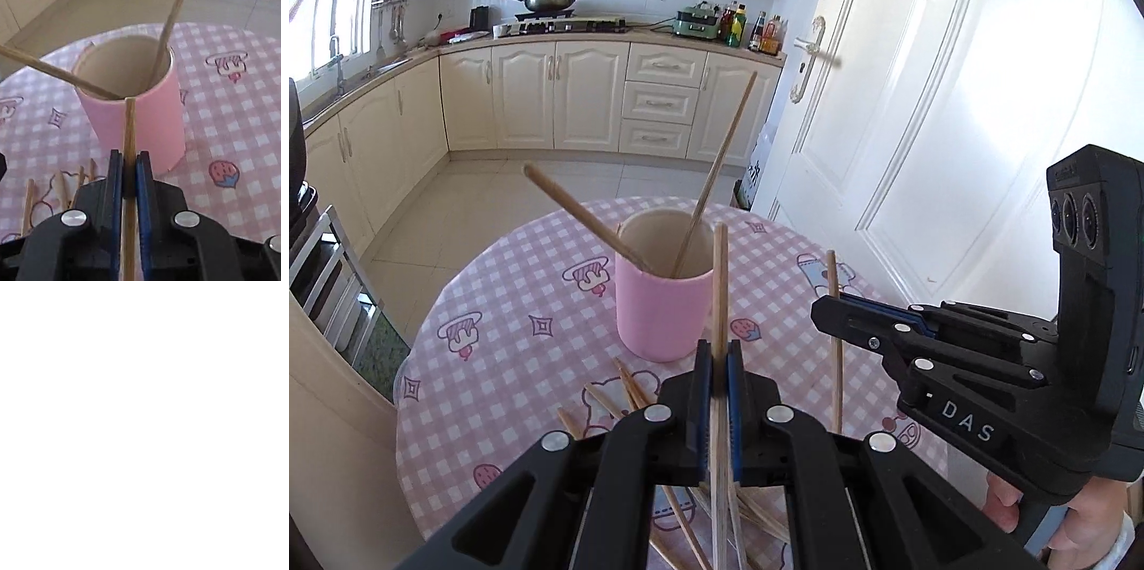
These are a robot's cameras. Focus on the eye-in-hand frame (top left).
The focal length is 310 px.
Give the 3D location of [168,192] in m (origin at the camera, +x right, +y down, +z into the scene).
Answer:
(0.009, 0.018, 0.102)

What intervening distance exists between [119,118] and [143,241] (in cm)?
14.0

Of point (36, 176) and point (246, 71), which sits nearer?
point (36, 176)

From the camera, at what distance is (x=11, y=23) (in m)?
1.635

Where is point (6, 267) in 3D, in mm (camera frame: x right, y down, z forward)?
(-34, 35, 70)

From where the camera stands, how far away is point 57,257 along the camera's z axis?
0.227 ft

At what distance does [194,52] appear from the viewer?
38.0 centimetres

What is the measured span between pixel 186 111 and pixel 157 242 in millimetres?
257

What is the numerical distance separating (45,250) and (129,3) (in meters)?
1.968

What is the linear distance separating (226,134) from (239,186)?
6.0 centimetres

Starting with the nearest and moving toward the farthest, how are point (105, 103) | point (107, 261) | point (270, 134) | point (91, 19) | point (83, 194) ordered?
1. point (107, 261)
2. point (83, 194)
3. point (105, 103)
4. point (270, 134)
5. point (91, 19)

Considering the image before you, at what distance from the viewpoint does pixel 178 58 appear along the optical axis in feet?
1.239

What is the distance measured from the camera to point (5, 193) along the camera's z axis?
302 millimetres

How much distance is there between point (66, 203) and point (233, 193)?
154 millimetres

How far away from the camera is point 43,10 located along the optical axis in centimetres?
181.4

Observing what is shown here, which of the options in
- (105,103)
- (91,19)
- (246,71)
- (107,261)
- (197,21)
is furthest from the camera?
(91,19)

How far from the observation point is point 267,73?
337 millimetres

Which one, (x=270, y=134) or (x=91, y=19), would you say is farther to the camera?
(x=91, y=19)

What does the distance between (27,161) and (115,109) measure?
0.164 m

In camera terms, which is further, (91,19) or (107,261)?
(91,19)

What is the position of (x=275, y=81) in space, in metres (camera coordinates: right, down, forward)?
(0.158, -0.063, 0.327)

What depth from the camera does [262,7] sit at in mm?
1560

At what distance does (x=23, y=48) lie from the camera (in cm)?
171.4
